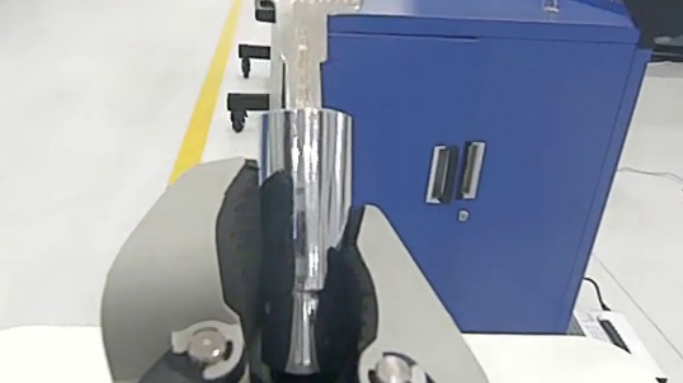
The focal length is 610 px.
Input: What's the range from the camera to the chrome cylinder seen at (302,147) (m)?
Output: 0.117 m
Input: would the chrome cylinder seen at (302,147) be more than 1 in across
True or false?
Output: false
